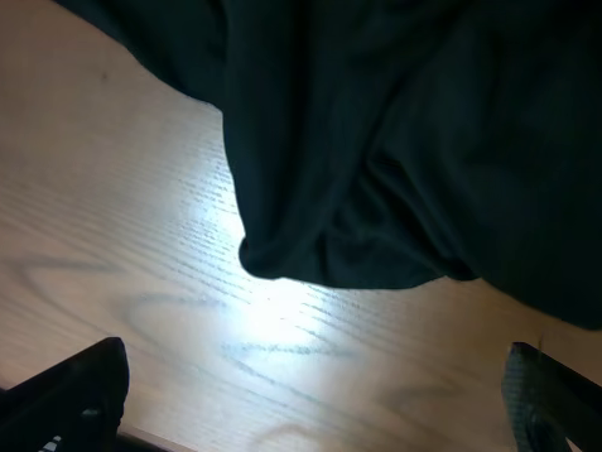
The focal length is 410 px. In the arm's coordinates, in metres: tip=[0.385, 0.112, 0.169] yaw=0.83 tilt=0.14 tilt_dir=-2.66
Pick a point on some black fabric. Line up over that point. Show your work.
Black fabric: pixel (472, 138)
Where the gripper would land: (354, 179)
Gap right in the image ≈ 0.064 m
Gap up in the image ≈ 0.028 m
Image right, in the arm's axes = (cos(yaw), sin(yaw)) = (cos(0.83), sin(0.83)) = (0.675, 0.738)
Image up, in the arm's axes = (-sin(yaw), cos(yaw)) = (-0.738, 0.675)
Move = gap right * image right + gap up * image up = 0.064 * (0.675, 0.738) + 0.028 * (-0.738, 0.675) = (0.023, 0.066) m
Goal = tip + move = (0.385, 0.112) + (0.023, 0.066) = (0.408, 0.178) m
Distance to move = sqrt(0.023^2 + 0.066^2) = 0.070 m
Lined up to begin with (within 0.02 m)? 0.070 >= 0.02, so no
